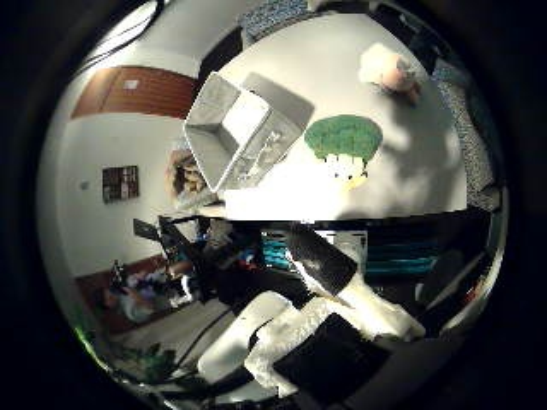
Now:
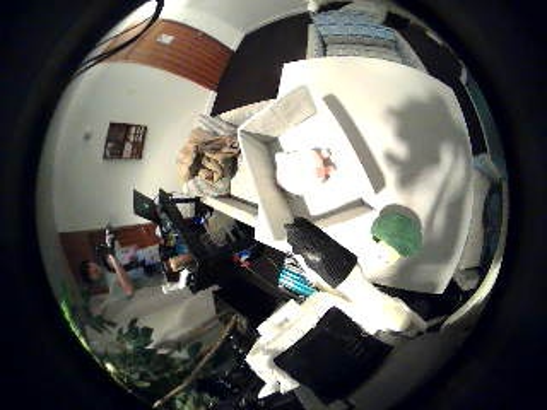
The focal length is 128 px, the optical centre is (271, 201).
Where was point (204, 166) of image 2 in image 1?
[187, 179]
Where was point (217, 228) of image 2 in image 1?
[216, 236]
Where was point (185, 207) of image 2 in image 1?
[191, 232]
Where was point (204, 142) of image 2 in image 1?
[182, 160]
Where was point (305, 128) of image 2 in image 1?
[237, 106]
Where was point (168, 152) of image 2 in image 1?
[162, 185]
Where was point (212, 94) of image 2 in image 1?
hidden
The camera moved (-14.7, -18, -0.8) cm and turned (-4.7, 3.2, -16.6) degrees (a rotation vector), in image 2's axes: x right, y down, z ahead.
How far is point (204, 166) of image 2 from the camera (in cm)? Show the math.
Same point in image 1: (187, 179)
Lens distortion: too large to triangulate
Depth by eye ≈ 85.4 cm
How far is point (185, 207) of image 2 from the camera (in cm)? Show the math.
Same point in image 1: (191, 232)
Lens distortion: too large to triangulate
Depth by eye ≈ 225.1 cm
